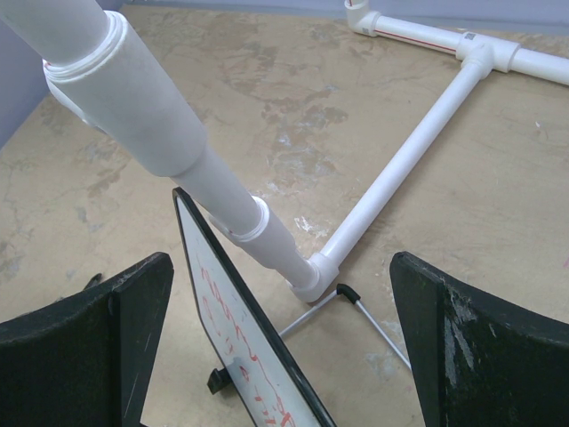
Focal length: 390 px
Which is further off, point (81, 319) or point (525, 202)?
point (525, 202)

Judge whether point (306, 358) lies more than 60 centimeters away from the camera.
no

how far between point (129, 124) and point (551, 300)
37.6 centimeters

